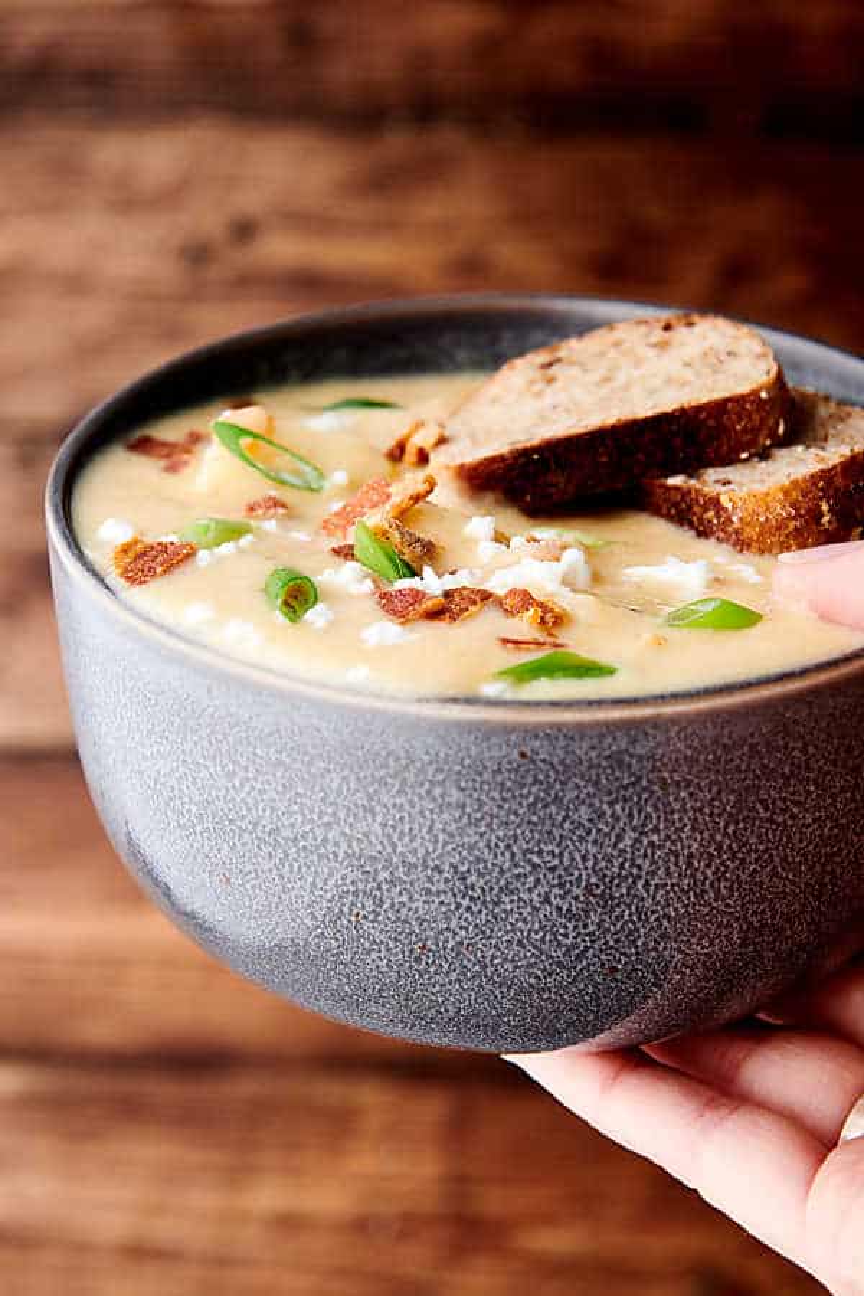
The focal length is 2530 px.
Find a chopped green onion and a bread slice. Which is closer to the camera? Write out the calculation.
Chopped green onion: pixel (556, 668), depth: about 35.6 cm
Bread slice: pixel (619, 411), depth: about 43.2 cm
Depths: 35.6 < 43.2
Closer: chopped green onion
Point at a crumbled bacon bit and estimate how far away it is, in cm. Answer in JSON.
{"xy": [432, 604], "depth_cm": 37.0}
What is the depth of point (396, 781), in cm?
34.6
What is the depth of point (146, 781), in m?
0.375
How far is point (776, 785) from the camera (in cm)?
35.1
